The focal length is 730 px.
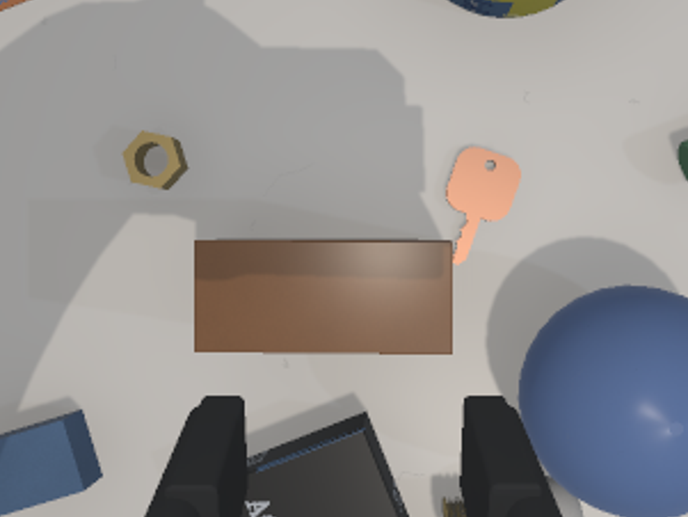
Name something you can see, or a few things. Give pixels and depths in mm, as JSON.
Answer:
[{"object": "block", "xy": [323, 296], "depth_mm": 225}, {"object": "key", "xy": [481, 193], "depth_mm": 267}, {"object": "ball", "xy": [641, 403], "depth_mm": 199}, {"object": "nut", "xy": [142, 147], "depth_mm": 273}]

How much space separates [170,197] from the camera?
280 mm

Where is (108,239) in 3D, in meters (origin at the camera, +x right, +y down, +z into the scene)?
(-0.089, -0.008, 0.282)

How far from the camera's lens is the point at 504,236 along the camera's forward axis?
270 millimetres

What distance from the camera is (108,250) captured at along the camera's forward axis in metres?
0.28

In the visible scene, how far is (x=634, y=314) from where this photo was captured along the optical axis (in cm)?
21.2

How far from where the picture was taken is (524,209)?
26.9 centimetres

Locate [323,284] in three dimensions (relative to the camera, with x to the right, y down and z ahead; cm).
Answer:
(-0.6, 0.8, 22.5)

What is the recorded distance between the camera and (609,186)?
0.27 m

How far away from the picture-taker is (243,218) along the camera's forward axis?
278 mm

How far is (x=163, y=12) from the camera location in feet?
0.91
